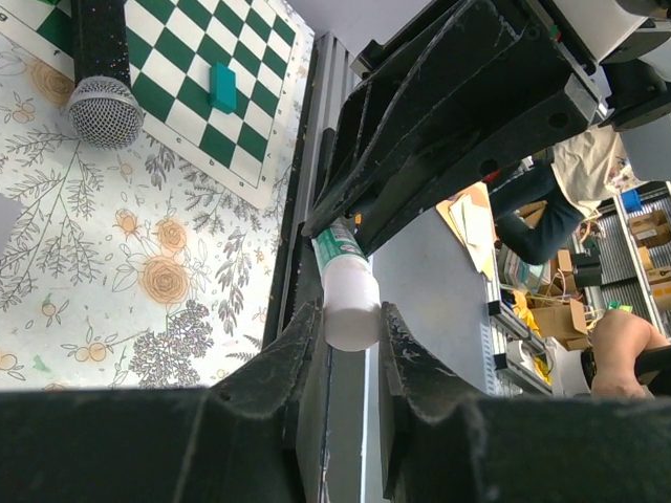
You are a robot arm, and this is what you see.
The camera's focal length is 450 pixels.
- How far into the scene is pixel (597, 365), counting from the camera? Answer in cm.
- It's about 94.9 cm away.
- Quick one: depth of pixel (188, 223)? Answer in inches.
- 16.1 in.
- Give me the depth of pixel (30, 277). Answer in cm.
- Around 30.2 cm.
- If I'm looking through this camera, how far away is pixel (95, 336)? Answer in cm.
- 32.0 cm, roughly.
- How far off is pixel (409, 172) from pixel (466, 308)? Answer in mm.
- It comes to 634 mm.
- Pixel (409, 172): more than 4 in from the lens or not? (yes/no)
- Yes.
